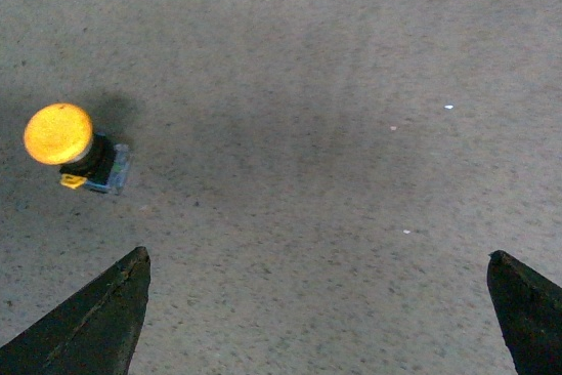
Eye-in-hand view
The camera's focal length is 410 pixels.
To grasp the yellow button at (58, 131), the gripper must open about 1.5 in.
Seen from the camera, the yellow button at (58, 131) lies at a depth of 9.3 in.
